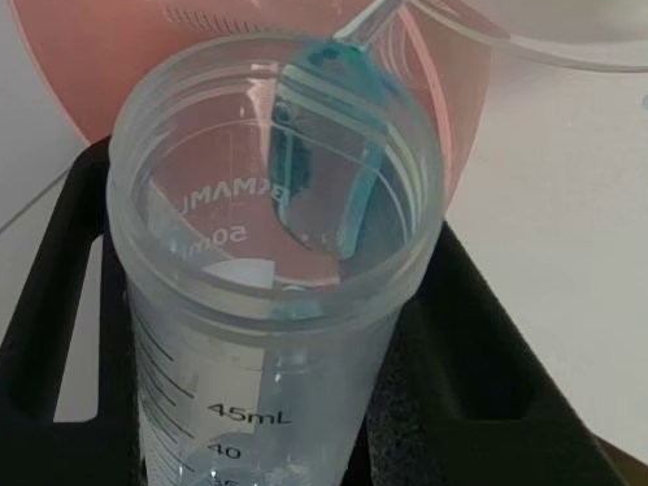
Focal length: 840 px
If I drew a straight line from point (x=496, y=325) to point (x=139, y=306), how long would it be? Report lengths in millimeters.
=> 39
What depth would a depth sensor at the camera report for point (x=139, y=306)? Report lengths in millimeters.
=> 95
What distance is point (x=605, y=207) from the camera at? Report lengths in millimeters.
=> 291
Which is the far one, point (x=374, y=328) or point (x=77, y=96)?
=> point (x=77, y=96)
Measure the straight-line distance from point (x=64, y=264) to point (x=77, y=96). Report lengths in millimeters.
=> 191
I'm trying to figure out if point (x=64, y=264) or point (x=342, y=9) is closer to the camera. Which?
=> point (x=64, y=264)
